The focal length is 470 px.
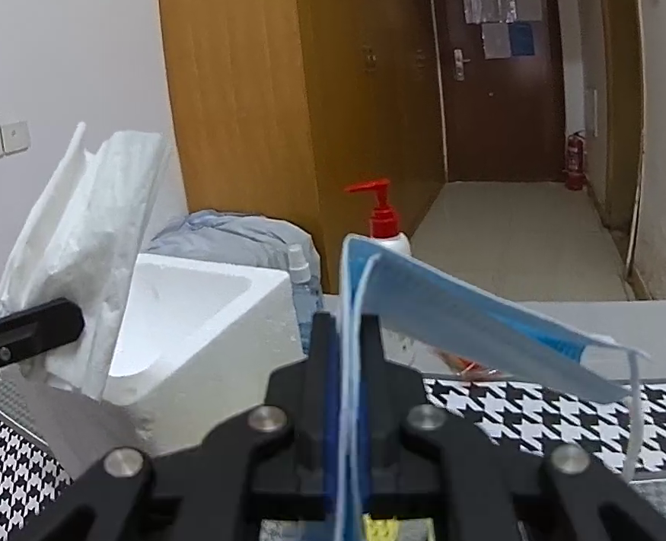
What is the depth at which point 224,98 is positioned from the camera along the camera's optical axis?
1554 millimetres

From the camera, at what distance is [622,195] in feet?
7.85

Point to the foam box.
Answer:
[191,335]

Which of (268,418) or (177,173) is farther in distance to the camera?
(177,173)

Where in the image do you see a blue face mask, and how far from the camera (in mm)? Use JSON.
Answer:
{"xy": [465, 328], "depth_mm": 140}

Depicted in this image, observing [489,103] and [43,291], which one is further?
[489,103]

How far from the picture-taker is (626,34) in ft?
6.50

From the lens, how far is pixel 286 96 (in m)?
1.47

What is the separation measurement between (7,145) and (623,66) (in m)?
2.88

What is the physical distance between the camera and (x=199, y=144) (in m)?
1.68

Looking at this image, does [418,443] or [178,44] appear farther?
[178,44]

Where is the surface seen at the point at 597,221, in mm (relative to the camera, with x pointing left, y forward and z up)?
(-1715, 2678, 275)

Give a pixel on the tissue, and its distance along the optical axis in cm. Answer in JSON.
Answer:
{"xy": [77, 252], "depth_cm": 16.8}

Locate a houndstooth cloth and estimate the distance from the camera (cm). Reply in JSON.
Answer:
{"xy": [533, 419], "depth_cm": 37.8}

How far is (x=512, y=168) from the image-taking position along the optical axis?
3649 mm

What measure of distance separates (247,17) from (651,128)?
64.82 inches

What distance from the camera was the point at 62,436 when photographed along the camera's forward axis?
11.52 inches

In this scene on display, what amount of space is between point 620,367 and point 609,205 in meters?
2.52

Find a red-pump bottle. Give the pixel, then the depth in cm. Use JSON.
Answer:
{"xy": [381, 214], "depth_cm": 42.7}

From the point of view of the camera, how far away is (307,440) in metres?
0.08

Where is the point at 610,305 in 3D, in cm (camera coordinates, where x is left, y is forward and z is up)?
(-34.7, 51.5, -5.5)

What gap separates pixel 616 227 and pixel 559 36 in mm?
1680
